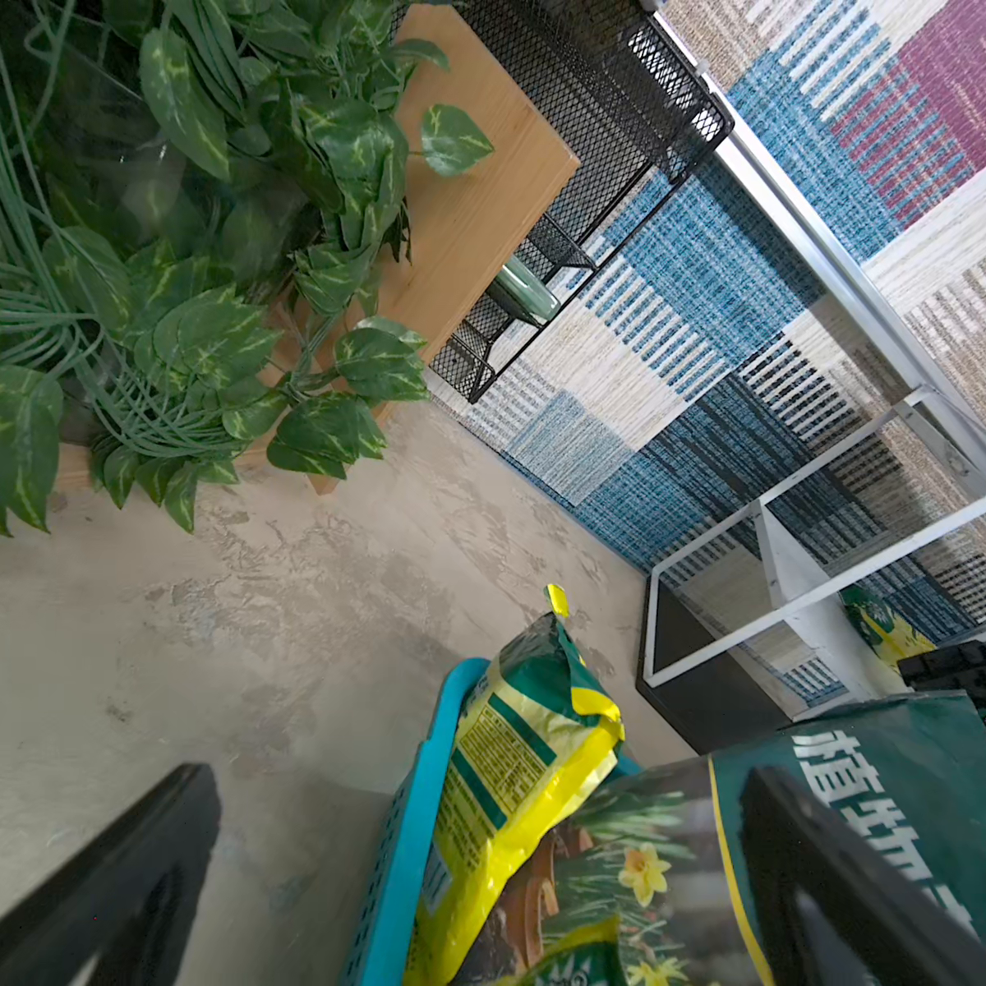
The gap between the jaw tips and the yellow bag @ (x=541, y=730) is about 0.17 metres.
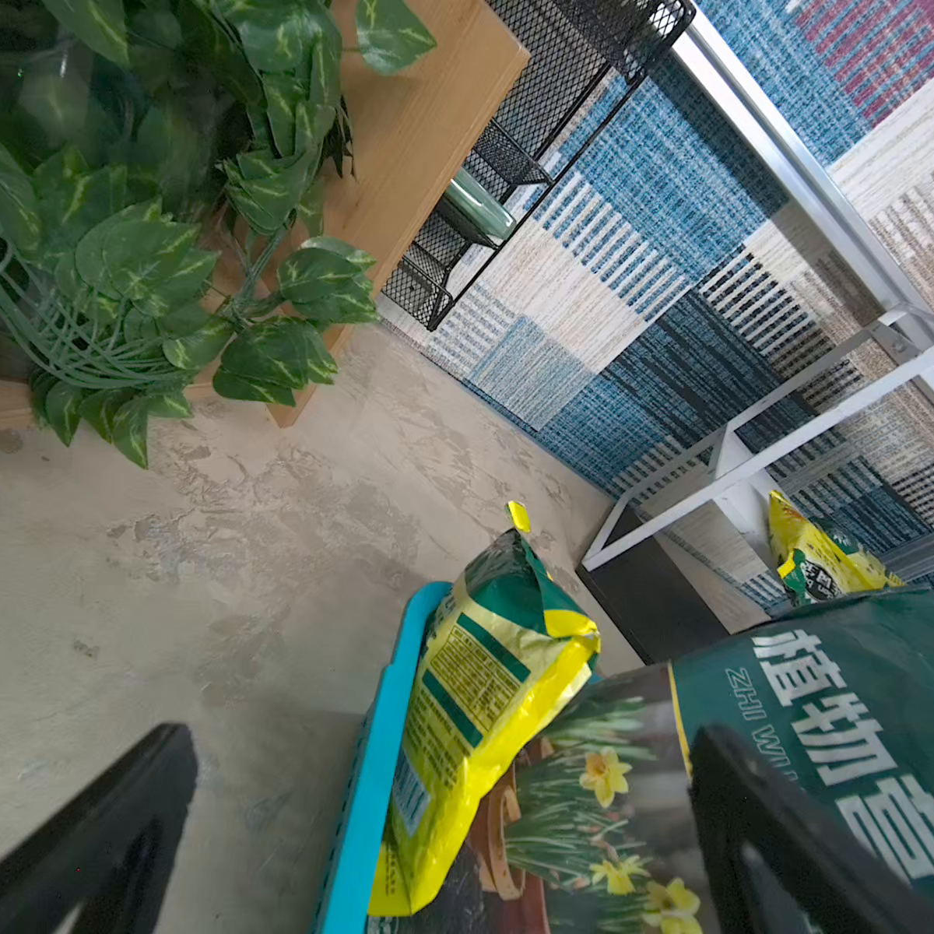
The gap between the jaw tips and the yellow bag @ (x=510, y=650) is about 0.14 metres.
